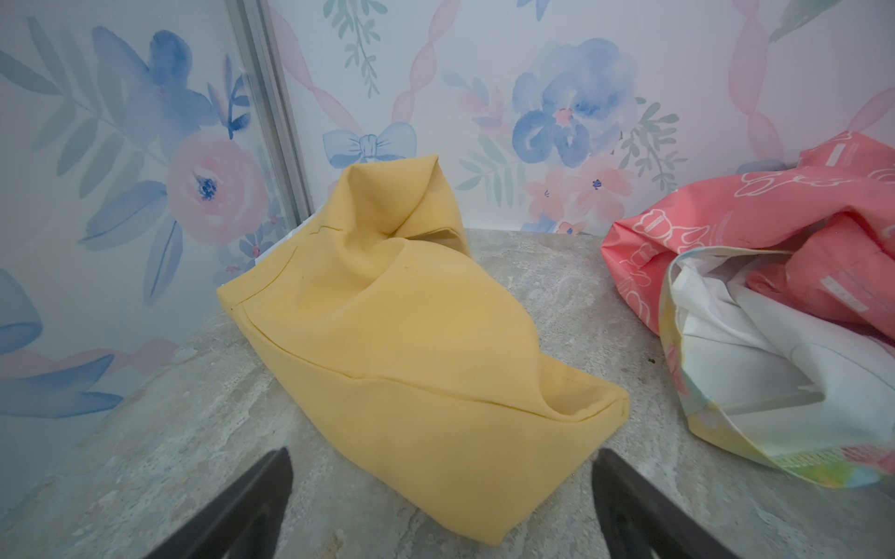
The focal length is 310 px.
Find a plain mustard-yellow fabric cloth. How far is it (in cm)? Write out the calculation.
Position in the image: (387, 330)
Edges: (324, 435), (505, 289)
Span in pixels = √((505 - 324)² + (435 - 289)²) = 233 px
True span ≈ 14.4 cm
Distance = focal length × true span / span in pixels = 310 × 14.4 / 233 = 19.2 cm
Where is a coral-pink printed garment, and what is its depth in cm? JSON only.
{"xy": [809, 194], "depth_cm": 21.9}
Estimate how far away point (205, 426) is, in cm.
21.9
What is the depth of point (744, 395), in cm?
21.0
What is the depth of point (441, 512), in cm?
15.6
